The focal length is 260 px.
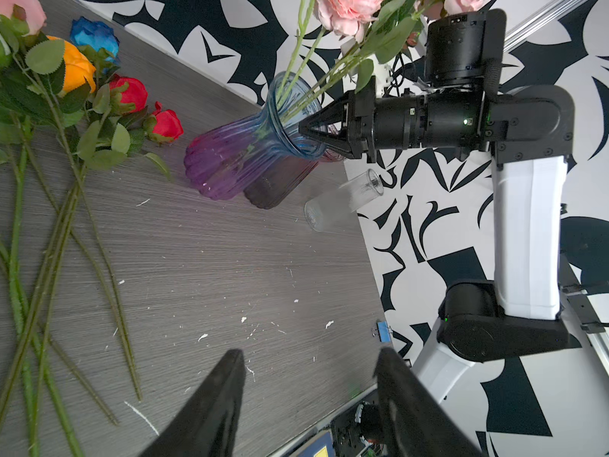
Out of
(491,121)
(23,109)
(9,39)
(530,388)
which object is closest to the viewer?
(491,121)

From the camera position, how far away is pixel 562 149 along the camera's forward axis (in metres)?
0.235

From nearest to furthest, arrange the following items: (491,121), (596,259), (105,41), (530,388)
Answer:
(491,121)
(105,41)
(596,259)
(530,388)

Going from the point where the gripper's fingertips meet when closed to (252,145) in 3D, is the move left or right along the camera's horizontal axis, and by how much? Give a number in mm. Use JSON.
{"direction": "left", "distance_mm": 72}

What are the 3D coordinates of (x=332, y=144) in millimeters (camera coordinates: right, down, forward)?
(35, -97, 310)

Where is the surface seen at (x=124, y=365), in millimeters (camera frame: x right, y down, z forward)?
(-219, 155, 317)

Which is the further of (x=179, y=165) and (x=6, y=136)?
(x=179, y=165)

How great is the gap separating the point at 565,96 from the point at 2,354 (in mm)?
574

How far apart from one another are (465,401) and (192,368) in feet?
2.429

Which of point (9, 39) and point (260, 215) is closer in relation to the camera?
point (9, 39)

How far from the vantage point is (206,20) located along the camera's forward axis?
0.518 metres

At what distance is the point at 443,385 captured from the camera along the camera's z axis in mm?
398

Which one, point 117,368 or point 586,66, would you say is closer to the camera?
point 117,368

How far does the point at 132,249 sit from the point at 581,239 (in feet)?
2.966

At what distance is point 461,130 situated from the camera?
26.8 cm

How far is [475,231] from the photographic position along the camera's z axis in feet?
2.399

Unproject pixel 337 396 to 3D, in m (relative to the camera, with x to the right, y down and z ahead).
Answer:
(0.069, 0.331, 0.550)

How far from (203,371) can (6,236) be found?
0.277 metres

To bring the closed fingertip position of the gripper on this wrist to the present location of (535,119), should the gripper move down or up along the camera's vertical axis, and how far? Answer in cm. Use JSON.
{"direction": "up", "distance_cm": 14.2}

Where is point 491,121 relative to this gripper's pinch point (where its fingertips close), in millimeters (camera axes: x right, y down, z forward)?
(180, -145, 146)

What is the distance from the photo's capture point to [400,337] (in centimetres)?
84.7

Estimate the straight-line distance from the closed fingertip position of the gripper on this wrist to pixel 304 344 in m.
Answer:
0.471

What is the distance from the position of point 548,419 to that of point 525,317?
0.533 m

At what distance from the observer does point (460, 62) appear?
0.805ft

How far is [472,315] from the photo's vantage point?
0.326m

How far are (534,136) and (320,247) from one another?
1.652ft

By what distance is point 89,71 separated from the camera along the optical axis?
0.344m
